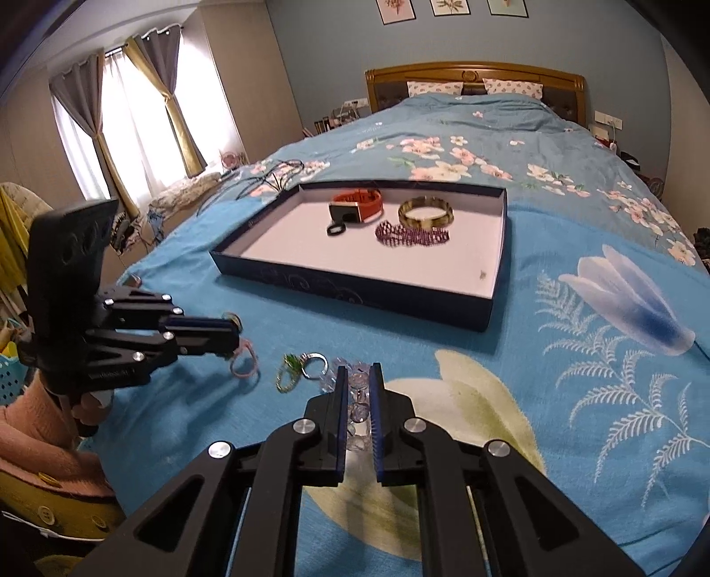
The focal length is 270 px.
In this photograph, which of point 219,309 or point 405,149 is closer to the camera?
point 219,309

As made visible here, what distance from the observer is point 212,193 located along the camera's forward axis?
1.973m

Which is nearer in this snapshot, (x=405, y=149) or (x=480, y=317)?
(x=480, y=317)

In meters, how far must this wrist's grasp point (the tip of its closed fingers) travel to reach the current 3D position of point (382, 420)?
0.047

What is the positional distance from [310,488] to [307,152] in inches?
50.24

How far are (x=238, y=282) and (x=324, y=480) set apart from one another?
0.845 feet

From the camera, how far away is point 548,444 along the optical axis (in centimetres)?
10.7

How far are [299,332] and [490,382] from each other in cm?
14.2

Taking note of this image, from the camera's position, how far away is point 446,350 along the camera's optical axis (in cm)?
16.9

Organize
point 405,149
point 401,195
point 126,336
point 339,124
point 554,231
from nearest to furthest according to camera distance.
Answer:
point 126,336 < point 554,231 < point 401,195 < point 405,149 < point 339,124

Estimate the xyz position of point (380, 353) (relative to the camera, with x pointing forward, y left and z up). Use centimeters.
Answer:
(17.9, -1.6, -3.1)

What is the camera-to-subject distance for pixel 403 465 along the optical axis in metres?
0.068

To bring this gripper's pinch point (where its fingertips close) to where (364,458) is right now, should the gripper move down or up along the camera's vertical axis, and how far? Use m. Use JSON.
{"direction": "down", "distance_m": 0.046}

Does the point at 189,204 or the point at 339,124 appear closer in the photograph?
the point at 189,204

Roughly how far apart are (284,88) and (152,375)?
309.1 centimetres

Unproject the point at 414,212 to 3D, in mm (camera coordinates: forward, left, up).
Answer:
(300, -68, 110)

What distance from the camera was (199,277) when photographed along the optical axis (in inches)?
12.27

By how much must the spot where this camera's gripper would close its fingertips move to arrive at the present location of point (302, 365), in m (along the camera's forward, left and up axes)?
(0.055, 0.039, -0.003)

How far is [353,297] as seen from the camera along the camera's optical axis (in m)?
0.211

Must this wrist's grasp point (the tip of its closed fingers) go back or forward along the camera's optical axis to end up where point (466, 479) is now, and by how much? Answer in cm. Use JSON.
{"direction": "back", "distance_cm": 6.5}

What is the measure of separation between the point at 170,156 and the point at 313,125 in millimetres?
1535

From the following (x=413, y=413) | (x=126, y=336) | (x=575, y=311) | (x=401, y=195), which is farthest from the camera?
(x=401, y=195)

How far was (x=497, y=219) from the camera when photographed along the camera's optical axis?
0.263 m

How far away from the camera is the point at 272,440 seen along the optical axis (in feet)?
0.235

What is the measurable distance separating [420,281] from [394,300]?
0.135 feet

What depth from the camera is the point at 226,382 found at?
187 mm

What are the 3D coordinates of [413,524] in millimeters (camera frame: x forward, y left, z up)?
(100, -28, -106)
